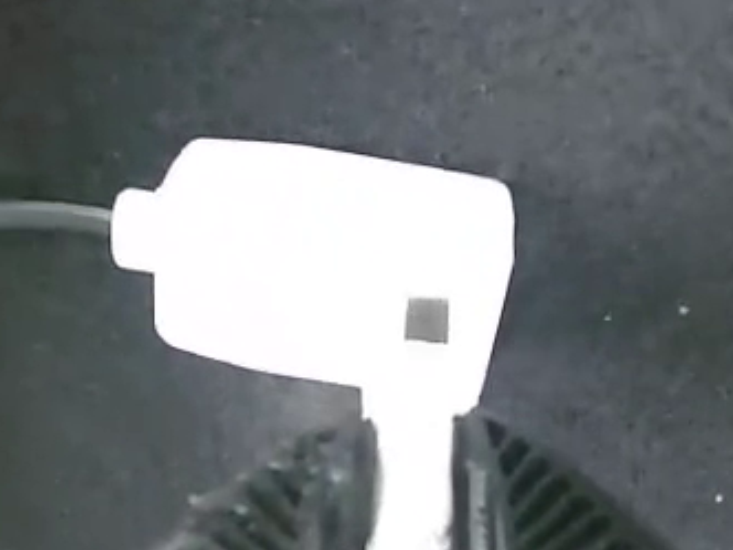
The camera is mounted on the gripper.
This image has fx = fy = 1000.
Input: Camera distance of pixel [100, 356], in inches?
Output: Approx. 7 inches.
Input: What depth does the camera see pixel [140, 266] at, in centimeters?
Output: Approx. 16 centimeters.
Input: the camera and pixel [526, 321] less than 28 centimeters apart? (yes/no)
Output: Yes.
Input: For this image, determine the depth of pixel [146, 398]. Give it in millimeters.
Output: Approx. 176 millimeters.
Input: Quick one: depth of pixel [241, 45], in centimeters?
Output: Approx. 14 centimeters.
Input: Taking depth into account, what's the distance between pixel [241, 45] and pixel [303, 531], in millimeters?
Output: Approx. 69 millimeters.
